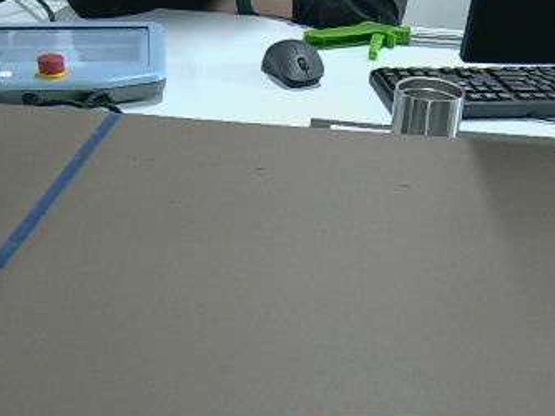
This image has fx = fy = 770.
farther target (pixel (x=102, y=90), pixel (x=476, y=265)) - pixel (x=102, y=90)
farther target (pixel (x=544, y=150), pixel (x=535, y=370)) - pixel (x=544, y=150)
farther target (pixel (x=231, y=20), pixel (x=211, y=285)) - pixel (x=231, y=20)
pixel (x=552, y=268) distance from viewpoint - 43.5 centimeters
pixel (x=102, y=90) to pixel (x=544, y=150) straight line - 50.5 centimeters
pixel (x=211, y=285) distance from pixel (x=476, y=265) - 15.2 centimeters
